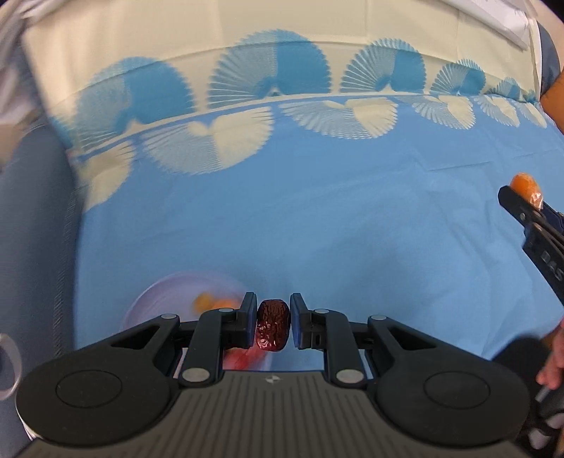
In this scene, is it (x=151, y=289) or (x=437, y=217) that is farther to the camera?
(x=437, y=217)

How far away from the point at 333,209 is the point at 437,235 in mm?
175

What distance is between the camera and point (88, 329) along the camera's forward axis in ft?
0.979

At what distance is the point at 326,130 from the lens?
490 mm

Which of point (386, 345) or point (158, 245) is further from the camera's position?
point (158, 245)

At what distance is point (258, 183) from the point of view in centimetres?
43.0

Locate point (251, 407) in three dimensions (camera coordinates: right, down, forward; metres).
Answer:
(-0.005, 0.039, 0.049)

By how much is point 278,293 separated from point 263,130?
330 mm

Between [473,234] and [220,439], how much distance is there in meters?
0.467

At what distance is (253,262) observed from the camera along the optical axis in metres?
0.357

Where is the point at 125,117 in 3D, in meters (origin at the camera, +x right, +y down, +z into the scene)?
(-0.308, -0.243, 0.438)

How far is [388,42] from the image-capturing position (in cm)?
45.5

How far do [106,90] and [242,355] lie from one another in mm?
529

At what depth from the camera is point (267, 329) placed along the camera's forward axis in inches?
5.13

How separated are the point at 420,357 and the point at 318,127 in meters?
0.504

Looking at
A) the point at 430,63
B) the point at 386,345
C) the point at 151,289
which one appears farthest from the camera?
the point at 430,63

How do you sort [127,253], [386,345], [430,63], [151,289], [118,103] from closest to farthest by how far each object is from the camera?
[386,345]
[151,289]
[127,253]
[118,103]
[430,63]

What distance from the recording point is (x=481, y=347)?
25.4 cm

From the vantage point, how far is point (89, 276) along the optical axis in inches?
13.67

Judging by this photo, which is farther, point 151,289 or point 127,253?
point 127,253

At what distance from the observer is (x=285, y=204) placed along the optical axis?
405mm

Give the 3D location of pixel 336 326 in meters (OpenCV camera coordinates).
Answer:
(0.023, 0.033, 0.091)

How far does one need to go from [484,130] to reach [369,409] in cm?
77.7
